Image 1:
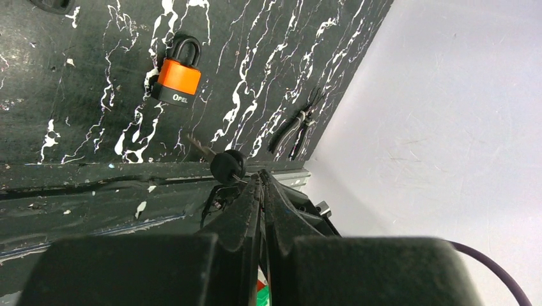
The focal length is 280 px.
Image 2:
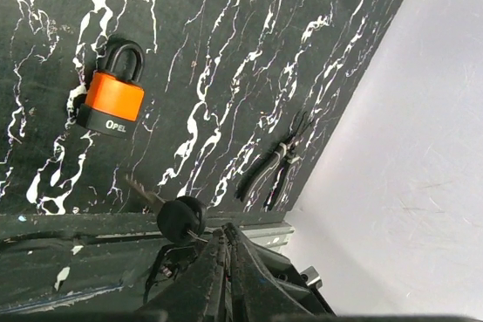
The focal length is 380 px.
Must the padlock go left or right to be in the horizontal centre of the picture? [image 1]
right
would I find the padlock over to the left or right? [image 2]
left
